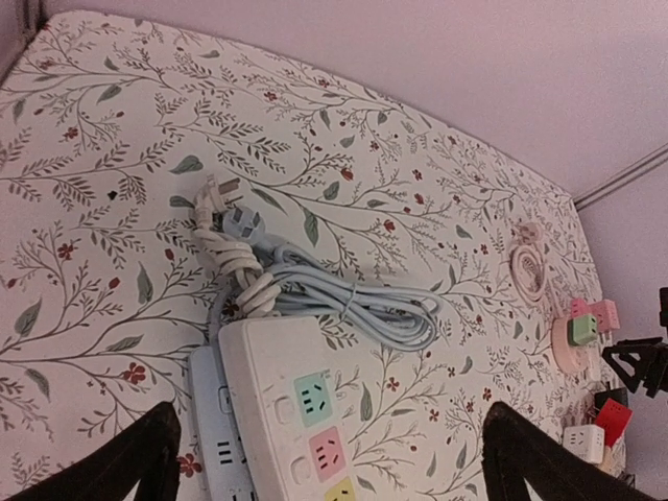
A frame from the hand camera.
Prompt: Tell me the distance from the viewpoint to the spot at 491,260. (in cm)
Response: 46.9 centimetres

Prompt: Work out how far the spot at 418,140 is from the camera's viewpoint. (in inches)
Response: 19.3 inches

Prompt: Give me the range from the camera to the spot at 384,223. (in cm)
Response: 39.0 centimetres

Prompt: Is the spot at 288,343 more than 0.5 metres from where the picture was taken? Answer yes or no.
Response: no

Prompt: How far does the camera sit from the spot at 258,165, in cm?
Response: 33.7 centimetres

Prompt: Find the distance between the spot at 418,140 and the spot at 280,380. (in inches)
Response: 15.7 inches

